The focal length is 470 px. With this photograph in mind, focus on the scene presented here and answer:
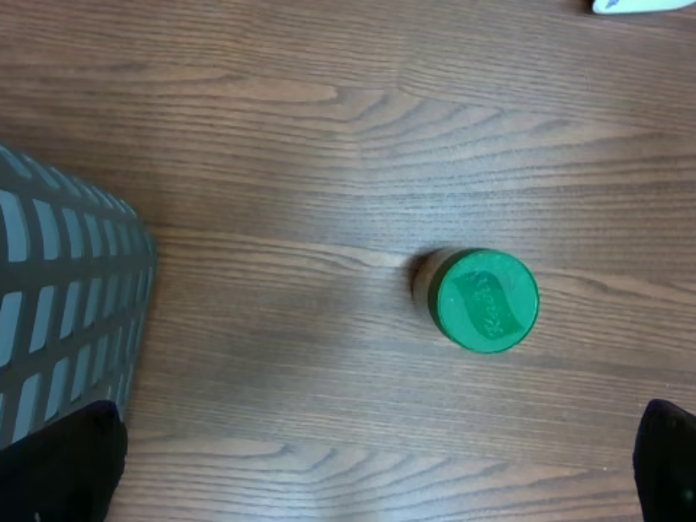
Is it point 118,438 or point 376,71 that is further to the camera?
point 376,71

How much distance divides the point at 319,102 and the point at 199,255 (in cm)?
15.1

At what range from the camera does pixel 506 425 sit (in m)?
0.382

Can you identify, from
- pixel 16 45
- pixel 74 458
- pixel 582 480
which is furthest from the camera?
pixel 582 480

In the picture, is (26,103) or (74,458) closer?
(74,458)

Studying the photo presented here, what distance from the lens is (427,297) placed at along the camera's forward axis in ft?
1.037

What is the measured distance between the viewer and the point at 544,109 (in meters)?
0.373

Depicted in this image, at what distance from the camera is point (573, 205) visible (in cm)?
37.7

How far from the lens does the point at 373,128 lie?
14.48 inches

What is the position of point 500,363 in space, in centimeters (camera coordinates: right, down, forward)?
(12.4, 8.3, 38.0)

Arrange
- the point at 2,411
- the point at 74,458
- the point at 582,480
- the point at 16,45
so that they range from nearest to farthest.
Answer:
1. the point at 74,458
2. the point at 2,411
3. the point at 16,45
4. the point at 582,480

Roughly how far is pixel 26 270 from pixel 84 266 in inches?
2.08

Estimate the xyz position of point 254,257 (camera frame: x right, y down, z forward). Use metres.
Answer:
(-0.073, -0.003, 0.368)

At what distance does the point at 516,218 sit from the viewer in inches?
14.77

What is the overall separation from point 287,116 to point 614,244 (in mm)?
281

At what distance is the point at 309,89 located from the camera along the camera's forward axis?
365 mm

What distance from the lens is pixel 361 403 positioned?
377mm

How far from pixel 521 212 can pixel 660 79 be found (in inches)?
6.22

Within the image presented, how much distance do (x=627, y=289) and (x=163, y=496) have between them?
0.411 m

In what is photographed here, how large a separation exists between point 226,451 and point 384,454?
12.6cm

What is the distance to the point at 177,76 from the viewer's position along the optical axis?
360 millimetres

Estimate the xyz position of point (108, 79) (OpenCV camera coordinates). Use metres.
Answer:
(-0.182, -0.138, 0.358)
